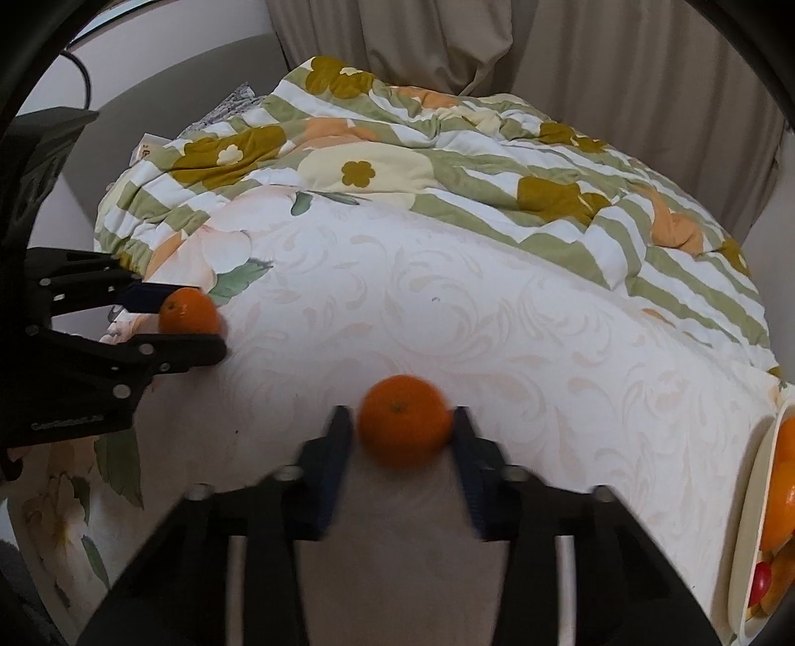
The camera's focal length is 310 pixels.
How wide is the small orange at pixel column 404, row 425 where the fingers would close on it in metres? Just the number.

0.034

Quick one: depth of the small orange at pixel column 404, row 425 in metres? Just the number.

0.100

